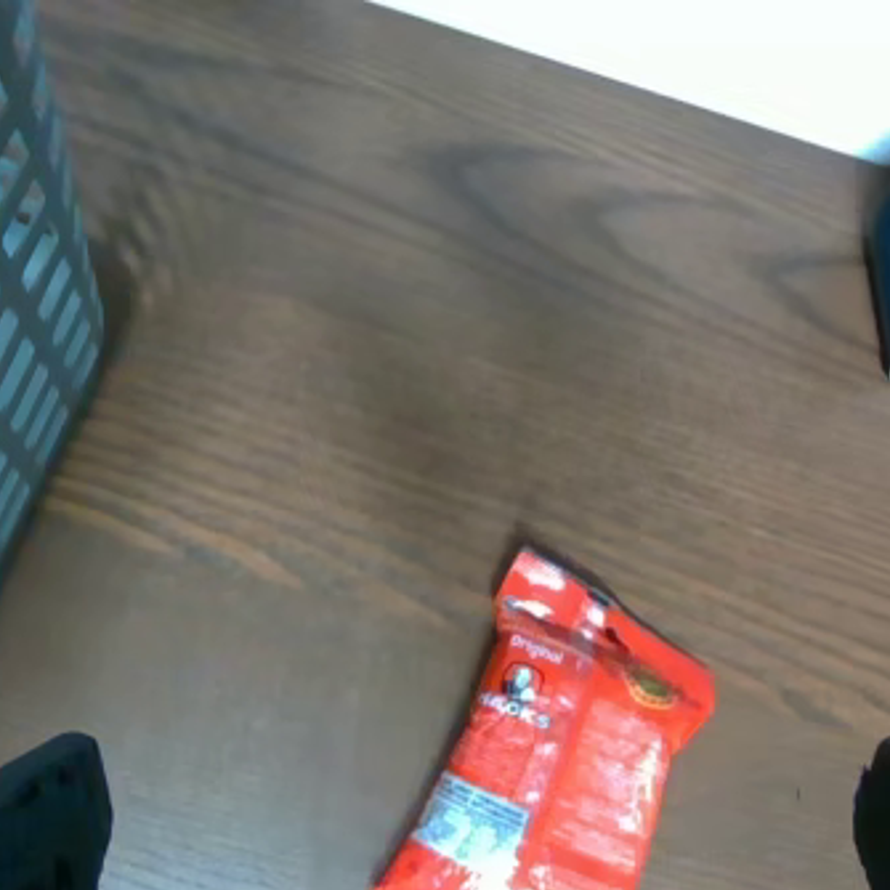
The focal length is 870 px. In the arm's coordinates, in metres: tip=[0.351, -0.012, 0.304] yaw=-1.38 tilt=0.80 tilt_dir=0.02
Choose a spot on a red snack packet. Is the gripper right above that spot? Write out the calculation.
Red snack packet: at (514, 872)
Spot straight below the gripper: (346, 775)
Error right in the picture: about 0.070 m
Error up in the picture: about -0.038 m
Picture right, in the arm's axes = (cos(yaw), sin(yaw)) = (cos(-1.38), sin(-1.38)) = (0.190, -0.982)
Picture up, in the arm's axes = (-sin(yaw), cos(yaw)) = (0.982, 0.190)
Move = error right * picture right + error up * picture up = 0.070 * (0.190, -0.982) + (-0.038) * (0.982, 0.190) = (-0.024, -0.076) m
Goal = tip + move = (0.351, -0.012) + (-0.024, -0.076) = (0.327, -0.088) m
Length of the move = sqrt((-0.024)^2 + (-0.076)^2) = 0.080 m
Lined up (within 0.02 m)? 0.080 >= 0.02, so no
